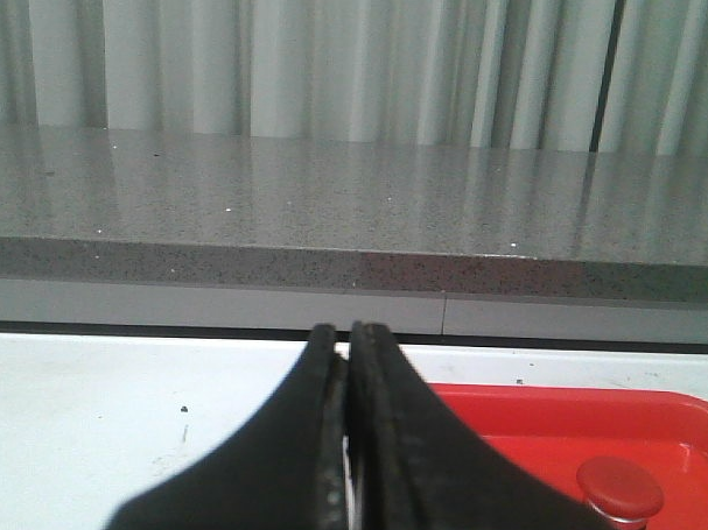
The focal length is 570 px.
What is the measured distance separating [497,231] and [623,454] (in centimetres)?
25.0

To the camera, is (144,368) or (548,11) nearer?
(144,368)

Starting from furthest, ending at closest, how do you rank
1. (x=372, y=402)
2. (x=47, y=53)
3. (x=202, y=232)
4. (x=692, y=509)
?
1. (x=47, y=53)
2. (x=202, y=232)
3. (x=692, y=509)
4. (x=372, y=402)

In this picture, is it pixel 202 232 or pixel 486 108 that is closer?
pixel 202 232

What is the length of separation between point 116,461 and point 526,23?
93.6 centimetres

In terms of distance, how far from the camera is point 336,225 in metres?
0.594

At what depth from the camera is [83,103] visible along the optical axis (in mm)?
1091

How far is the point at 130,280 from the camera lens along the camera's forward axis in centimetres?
53.6

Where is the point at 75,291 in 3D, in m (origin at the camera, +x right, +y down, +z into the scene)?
(-0.262, 0.025, 0.544)

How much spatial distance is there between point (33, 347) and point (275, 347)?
0.714 feet

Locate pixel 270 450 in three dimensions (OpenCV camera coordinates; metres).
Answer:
(-0.011, 0.023, 0.074)

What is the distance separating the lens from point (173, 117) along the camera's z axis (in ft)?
3.628

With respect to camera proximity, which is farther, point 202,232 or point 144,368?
point 202,232

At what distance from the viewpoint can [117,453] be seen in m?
0.399

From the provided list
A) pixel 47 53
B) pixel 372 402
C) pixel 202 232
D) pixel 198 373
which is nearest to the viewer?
pixel 372 402

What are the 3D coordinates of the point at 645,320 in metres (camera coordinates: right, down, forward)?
(0.283, 0.054, 0.563)

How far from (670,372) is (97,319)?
541 mm

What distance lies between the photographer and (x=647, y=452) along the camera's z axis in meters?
0.423

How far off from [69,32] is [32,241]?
0.694 m

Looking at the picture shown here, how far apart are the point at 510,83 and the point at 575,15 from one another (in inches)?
6.09

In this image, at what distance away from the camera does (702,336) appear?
574 millimetres

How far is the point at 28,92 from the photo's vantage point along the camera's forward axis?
1.088 metres

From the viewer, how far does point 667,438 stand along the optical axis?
1.424 ft
